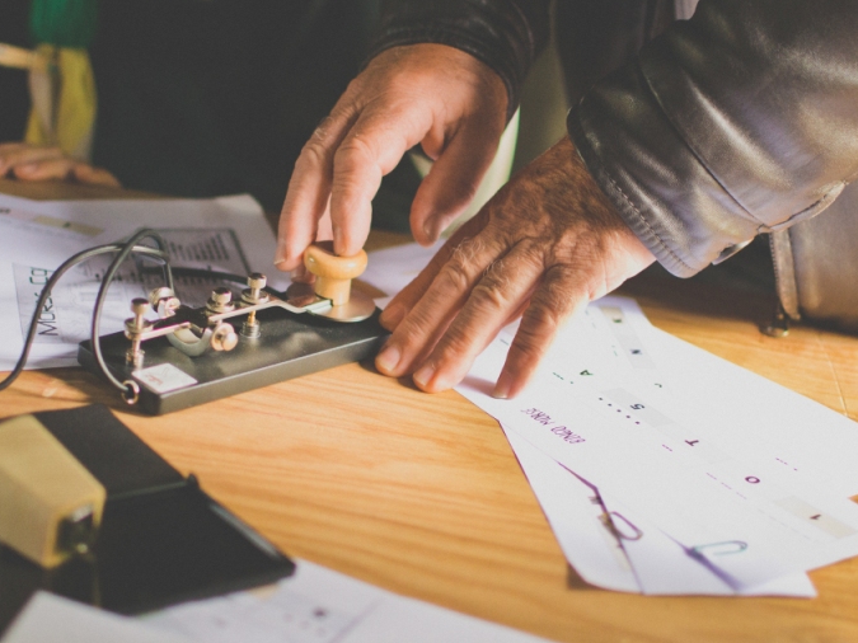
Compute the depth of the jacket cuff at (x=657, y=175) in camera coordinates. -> about 55.6 centimetres
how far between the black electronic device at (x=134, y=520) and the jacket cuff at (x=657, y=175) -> about 33.2 centimetres
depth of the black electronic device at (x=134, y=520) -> about 39.7 centimetres
